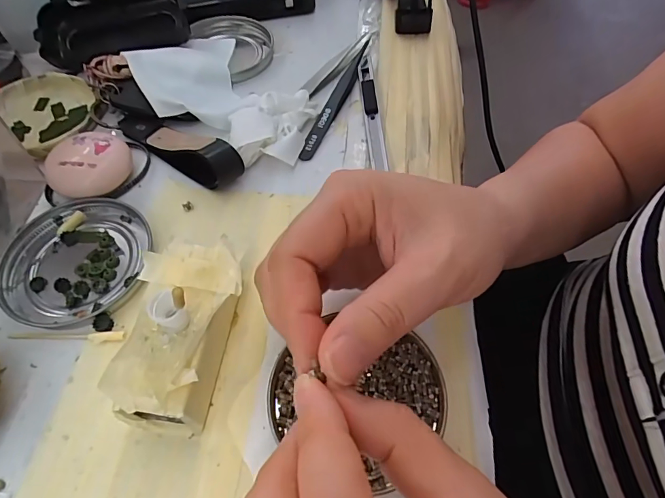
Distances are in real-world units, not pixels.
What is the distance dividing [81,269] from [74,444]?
91mm

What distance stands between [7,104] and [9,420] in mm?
233

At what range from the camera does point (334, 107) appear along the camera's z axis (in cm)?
31.0

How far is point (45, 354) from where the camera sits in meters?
0.223

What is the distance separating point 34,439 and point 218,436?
0.272ft

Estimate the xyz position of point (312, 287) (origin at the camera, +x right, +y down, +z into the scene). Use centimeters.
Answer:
(-0.7, 1.3, 15.0)

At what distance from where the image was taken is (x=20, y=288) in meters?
0.240

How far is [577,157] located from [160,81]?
0.293 meters

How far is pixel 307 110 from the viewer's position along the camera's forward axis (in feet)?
0.974

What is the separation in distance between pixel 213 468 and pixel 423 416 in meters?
0.096

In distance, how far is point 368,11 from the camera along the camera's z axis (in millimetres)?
387

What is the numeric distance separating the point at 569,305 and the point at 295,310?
25.3cm

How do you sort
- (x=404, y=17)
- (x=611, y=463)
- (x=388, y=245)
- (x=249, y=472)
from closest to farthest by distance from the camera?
(x=388, y=245)
(x=249, y=472)
(x=611, y=463)
(x=404, y=17)

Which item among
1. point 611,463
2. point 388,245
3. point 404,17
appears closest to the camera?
point 388,245

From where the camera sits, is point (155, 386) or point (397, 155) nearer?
point (155, 386)

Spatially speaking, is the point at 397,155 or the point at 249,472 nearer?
the point at 249,472

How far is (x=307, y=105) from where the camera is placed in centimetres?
30.1

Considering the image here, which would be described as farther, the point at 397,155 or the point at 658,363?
the point at 397,155

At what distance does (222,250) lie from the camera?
21.3 cm

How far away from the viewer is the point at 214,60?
1.073 ft

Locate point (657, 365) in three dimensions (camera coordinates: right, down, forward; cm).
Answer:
(15.0, 5.4, 20.0)

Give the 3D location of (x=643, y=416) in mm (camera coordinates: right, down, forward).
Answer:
(148, 79, 208)

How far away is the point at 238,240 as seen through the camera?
0.258m
